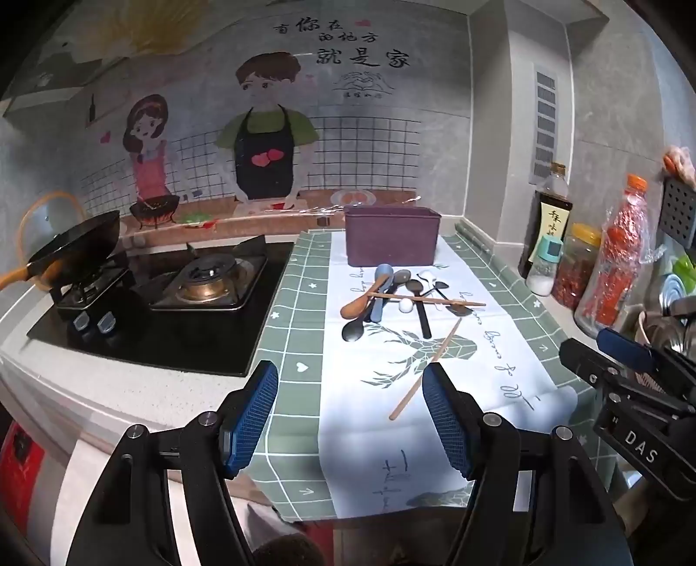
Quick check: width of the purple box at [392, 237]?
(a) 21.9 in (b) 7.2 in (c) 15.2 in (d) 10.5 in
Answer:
b
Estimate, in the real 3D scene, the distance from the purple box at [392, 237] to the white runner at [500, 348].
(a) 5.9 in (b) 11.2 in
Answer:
b
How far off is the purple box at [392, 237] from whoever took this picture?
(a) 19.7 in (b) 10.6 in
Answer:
a
